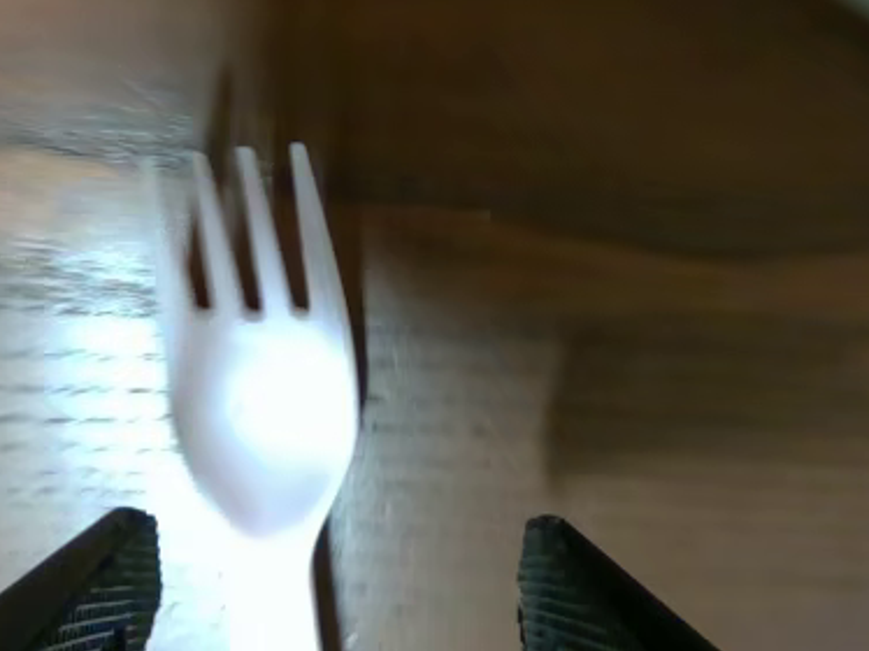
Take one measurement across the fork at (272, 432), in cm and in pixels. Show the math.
True size: about 2.5 cm
Endpoints: (181, 444), (356, 421)
Apparent size = sqrt((356 - 181)^2 + (444 - 421)^2) = 177 px
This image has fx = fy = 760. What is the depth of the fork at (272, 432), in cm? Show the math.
Depth = focal length * true size / apparent size = 760 * 2.5 / 177 = 10.7 cm
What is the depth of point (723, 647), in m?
0.120
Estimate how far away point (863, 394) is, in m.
0.100
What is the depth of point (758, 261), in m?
0.094
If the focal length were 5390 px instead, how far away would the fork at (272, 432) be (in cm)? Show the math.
Depth = focal length * true size / apparent size = 5390 * 2.5 / 177 = 76.1 cm
